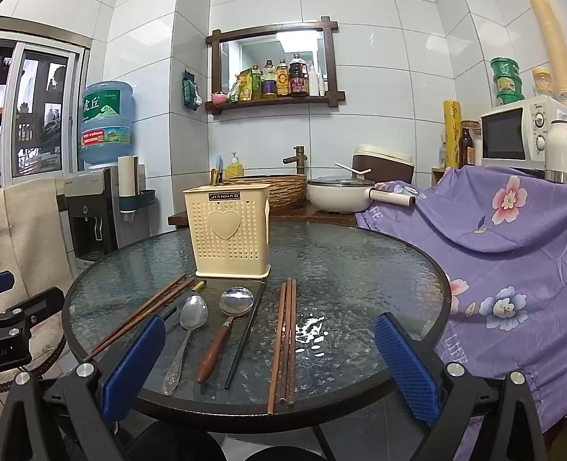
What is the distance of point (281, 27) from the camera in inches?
45.24

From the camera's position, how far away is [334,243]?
2.093 feet

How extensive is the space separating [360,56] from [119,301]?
5.046 feet

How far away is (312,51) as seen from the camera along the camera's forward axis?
1214mm

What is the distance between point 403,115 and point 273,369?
142.3 centimetres

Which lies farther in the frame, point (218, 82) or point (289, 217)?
point (218, 82)

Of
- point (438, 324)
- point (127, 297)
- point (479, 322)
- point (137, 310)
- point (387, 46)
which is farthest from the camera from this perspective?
point (387, 46)

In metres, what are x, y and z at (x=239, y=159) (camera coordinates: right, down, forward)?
(-0.248, -0.407, 1.424)

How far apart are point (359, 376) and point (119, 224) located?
42.32 inches

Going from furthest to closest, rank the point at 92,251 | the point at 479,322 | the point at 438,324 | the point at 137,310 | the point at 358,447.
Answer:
the point at 92,251 > the point at 358,447 > the point at 479,322 > the point at 137,310 > the point at 438,324

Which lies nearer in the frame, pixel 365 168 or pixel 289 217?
pixel 289 217

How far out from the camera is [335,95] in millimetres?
1208

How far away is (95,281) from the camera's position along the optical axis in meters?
0.411

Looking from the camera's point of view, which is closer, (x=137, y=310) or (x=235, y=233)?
(x=137, y=310)

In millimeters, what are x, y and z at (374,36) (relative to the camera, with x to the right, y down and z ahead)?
(538, -1112, 1117)

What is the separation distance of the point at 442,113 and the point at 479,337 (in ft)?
4.037

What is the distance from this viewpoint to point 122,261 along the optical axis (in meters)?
0.524

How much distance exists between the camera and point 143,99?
3.331ft

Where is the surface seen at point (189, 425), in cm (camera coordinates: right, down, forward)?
(-7.7, 16.5, 16.2)

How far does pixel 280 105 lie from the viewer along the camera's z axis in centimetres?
131.6

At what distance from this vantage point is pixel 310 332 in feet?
0.942

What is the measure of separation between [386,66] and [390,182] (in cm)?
73.1

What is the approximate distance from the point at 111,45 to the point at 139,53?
298 mm
